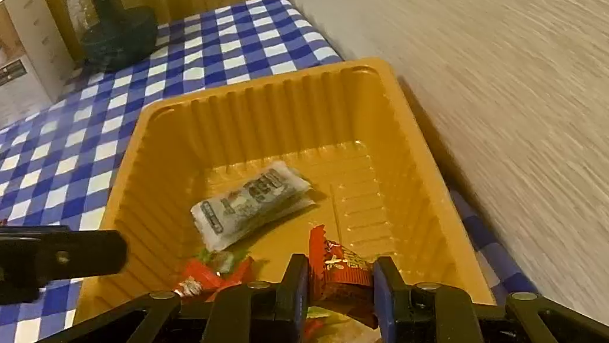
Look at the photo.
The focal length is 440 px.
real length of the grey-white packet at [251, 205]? Approximately 3.4 inches.
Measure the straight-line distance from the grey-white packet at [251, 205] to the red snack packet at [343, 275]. Approximately 7.3 inches.
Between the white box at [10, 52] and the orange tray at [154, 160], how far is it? Approximately 15.2 inches.
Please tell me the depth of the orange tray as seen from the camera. Approximately 12.9 inches.
